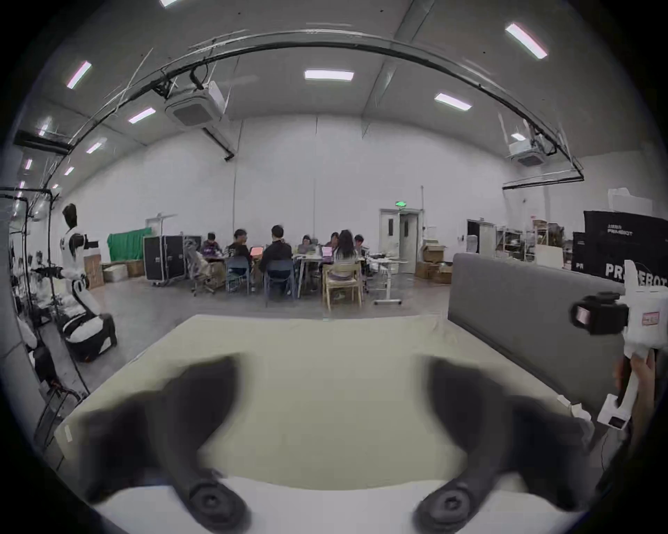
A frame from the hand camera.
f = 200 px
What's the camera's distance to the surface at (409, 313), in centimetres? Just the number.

290.0

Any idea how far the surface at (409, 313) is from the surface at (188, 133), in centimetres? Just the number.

907.3

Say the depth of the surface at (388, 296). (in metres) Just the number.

3.319

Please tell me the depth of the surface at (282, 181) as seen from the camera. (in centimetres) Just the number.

568.1

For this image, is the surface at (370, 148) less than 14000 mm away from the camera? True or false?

True

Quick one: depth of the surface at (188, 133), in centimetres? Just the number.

495.8

